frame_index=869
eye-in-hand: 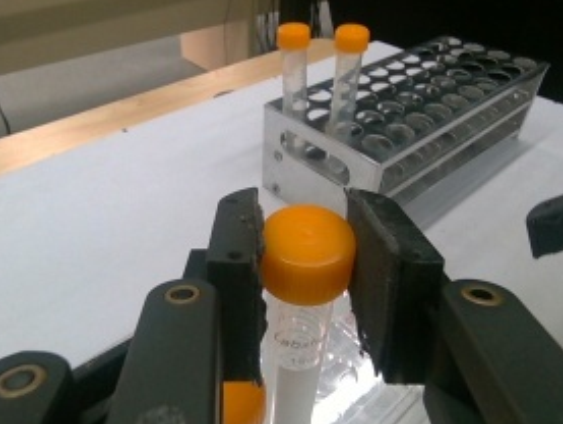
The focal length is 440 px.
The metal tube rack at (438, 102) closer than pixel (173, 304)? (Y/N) N
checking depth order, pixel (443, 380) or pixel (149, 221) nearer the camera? pixel (443, 380)
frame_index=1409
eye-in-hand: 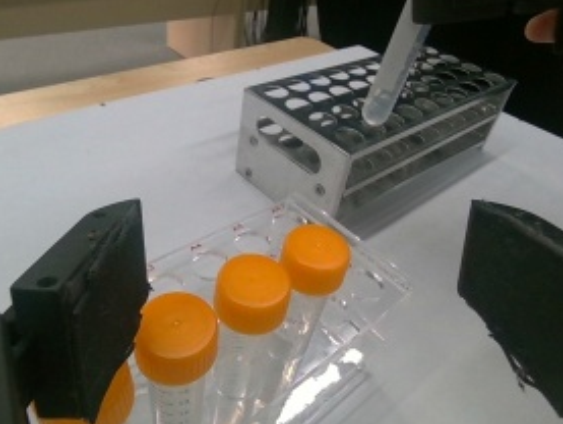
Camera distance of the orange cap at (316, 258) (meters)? 0.13 meters
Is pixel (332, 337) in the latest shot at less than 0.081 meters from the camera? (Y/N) N
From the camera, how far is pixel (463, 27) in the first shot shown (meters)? 1.14 meters
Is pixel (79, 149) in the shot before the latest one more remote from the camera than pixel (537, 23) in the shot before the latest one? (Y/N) N
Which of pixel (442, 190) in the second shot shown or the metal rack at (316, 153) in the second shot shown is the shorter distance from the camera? the metal rack at (316, 153) in the second shot shown
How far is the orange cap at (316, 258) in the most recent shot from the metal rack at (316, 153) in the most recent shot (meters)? 0.19 meters
